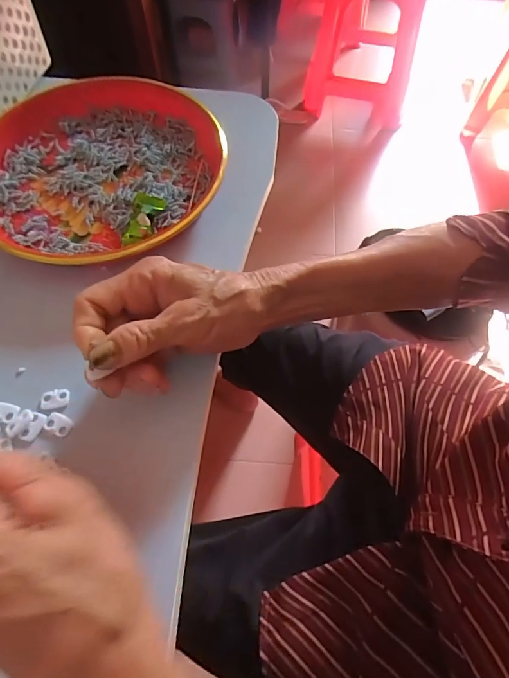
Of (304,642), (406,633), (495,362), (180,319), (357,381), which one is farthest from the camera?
(495,362)

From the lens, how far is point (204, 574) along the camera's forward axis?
0.45m

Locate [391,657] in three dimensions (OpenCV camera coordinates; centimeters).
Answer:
(10.8, 24.7, 33.3)

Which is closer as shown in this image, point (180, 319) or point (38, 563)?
point (38, 563)

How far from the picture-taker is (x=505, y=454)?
0.938 ft

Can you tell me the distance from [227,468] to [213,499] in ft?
0.24

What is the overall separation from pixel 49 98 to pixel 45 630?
419mm

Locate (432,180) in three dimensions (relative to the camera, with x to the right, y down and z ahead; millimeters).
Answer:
(801, -713, 1705)

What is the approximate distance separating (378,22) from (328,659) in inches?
77.16

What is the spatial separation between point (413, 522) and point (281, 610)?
0.17 m

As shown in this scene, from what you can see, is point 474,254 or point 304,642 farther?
point 304,642

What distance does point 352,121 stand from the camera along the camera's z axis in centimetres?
146.7

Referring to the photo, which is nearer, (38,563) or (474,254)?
(38,563)

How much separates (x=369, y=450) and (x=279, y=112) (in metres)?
1.45

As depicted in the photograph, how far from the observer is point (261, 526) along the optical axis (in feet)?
1.56

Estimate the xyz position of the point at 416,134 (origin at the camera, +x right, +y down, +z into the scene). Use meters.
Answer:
(0.686, -0.866, 1.591)

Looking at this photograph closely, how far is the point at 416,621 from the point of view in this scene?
33.0cm

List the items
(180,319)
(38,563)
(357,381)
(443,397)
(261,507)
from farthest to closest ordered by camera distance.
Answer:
(261,507), (357,381), (443,397), (180,319), (38,563)

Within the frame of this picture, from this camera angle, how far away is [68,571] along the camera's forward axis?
167mm

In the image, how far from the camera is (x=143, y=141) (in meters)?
0.37

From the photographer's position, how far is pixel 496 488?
277mm

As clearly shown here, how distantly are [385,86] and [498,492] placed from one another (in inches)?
62.65

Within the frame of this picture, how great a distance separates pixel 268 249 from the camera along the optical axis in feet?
3.82
